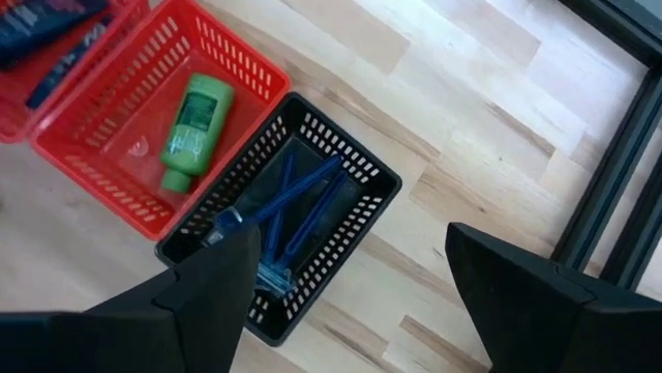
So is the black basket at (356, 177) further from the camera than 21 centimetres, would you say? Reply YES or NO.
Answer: YES.
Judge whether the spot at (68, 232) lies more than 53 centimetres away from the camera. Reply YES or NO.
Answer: NO.
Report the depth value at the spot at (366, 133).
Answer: Roughly 31.5 centimetres.
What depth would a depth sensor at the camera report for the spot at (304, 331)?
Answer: Roughly 29.1 centimetres.
